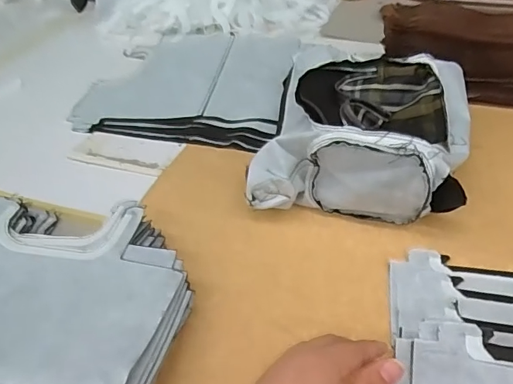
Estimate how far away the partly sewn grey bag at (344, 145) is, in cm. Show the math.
Edge pixels: (253, 156), (468, 156)
True span: about 24.3 cm
Span in the image = 468 - 253 = 215 px
Focal length: about 460 px
Distance from the camera = focal length * true span / span in the image = 460 * 24.3 / 215 = 52.0 cm
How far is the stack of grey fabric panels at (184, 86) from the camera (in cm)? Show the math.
Edge pixels: (73, 107), (280, 131)
True span: about 32.7 cm
Span in the image = sqrt((280 - 73)^2 + (131 - 107)^2) = 208 px
Distance from the camera = focal length * true span / span in the image = 460 * 32.7 / 208 = 72.3 cm
